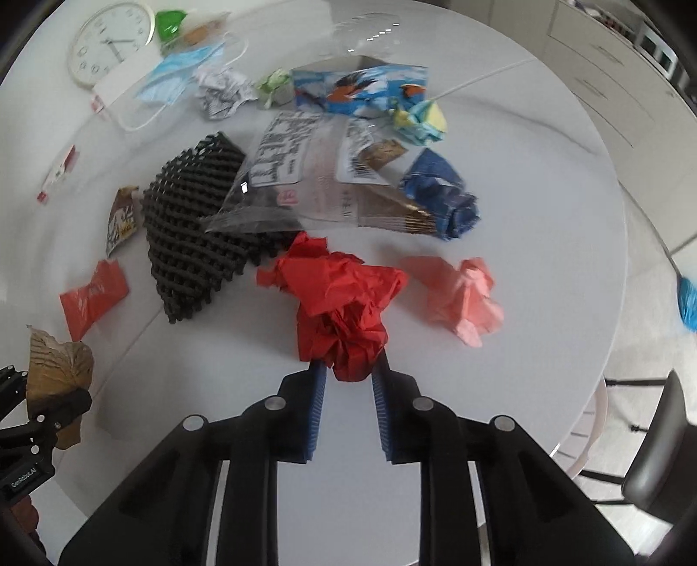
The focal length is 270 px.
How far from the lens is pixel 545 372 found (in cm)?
11.7

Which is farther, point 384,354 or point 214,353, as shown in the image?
point 214,353

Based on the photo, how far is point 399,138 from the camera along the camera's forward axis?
17.5cm

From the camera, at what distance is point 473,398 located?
0.118m

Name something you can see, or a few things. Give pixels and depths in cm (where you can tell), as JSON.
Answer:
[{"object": "clear plastic bag", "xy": [304, 173]}, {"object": "clock", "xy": [111, 42]}, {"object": "crumpled red paper", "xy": [340, 300], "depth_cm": 9.4}]

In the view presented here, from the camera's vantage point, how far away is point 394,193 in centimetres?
10.9

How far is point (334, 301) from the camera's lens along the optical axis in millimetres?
93

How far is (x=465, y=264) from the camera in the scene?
125 millimetres

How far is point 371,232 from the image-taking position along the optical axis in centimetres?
15.2

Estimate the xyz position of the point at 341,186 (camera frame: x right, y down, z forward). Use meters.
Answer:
(-0.003, -0.041, 0.105)

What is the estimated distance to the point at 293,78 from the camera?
152 millimetres

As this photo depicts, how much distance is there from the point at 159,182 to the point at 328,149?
150mm

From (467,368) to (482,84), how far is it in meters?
0.289

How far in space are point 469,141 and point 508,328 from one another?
0.470 feet

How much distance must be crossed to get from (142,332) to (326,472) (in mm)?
150

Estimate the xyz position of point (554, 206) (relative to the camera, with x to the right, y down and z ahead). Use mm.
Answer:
(153, -59, 150)

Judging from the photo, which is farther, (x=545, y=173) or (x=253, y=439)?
(x=545, y=173)

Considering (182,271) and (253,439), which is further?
(182,271)
